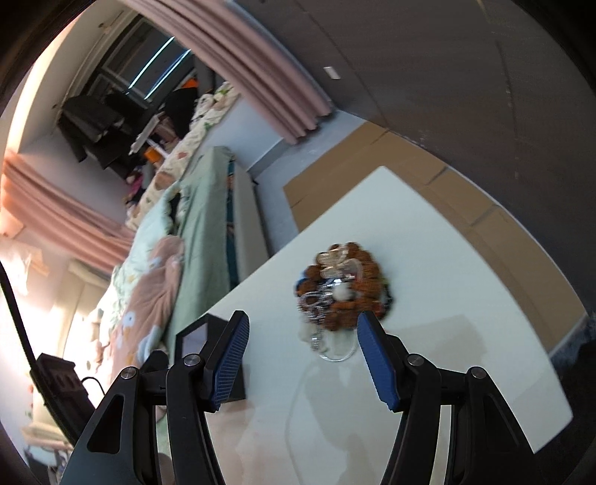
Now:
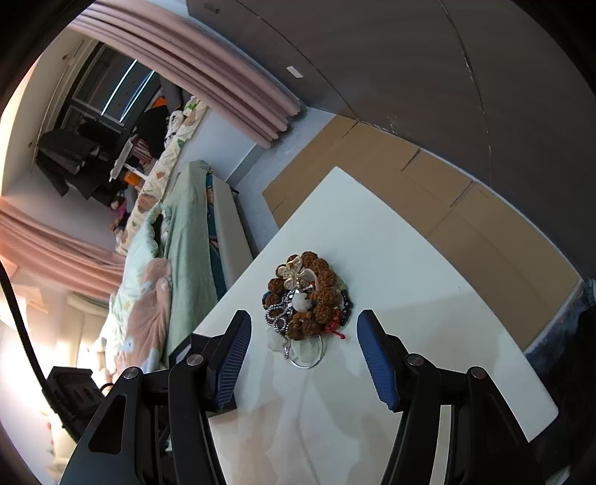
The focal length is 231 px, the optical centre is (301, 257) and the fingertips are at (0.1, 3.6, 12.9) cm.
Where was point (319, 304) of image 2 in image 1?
[361, 295]
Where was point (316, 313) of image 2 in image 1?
[358, 304]
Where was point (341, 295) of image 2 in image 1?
[383, 289]
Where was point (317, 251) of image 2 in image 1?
[358, 244]
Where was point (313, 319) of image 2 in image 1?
[353, 309]
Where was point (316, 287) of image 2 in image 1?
[359, 278]
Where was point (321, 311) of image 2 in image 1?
[363, 302]
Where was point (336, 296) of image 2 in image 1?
[378, 289]
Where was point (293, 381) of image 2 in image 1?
[318, 374]
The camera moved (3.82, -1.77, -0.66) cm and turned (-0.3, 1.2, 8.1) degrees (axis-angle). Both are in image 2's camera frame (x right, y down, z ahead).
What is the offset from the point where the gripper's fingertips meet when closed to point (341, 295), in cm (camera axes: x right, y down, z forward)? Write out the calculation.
In image 1: (383, 289)
Lens distortion: too large to triangulate
Depth by eye ≈ 21.1 cm
Right of the camera ≈ 3.8 cm
Down from the camera ≈ 3.6 cm
From the fingertips = (right, down, depth) - fingertips = (3.8, 3.6, 21.1) - (0.1, 3.6, 12.9) = (3.7, 0.0, 8.2) cm
If I closed now, would that point be between the fingertips? no
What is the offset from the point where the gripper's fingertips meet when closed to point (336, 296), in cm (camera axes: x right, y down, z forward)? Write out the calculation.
In image 1: (378, 289)
Lens distortion: too large to triangulate
Depth by eye ≈ 20.5 cm
Right of the camera ≈ 3.2 cm
Down from the camera ≈ 3.6 cm
From the fingertips = (right, down, depth) - fingertips = (3.2, 3.6, 20.5) - (0.1, 3.6, 12.9) = (3.1, 0.0, 7.6) cm
If I closed now, would that point be between the fingertips? no
